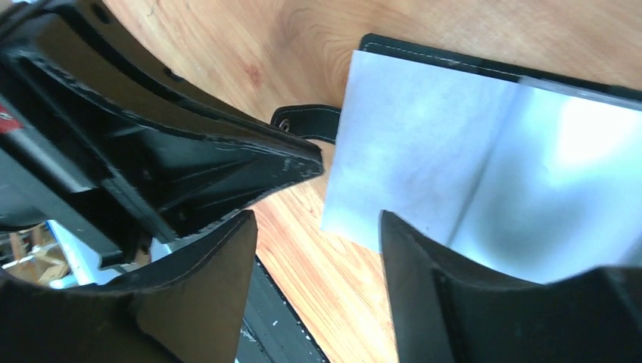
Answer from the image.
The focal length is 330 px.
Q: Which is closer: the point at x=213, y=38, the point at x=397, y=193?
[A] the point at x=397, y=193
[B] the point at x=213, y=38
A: [A]
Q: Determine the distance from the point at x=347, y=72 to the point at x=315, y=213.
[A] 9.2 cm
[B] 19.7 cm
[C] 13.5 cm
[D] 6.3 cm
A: [A]
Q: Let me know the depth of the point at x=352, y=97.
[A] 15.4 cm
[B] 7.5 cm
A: [A]
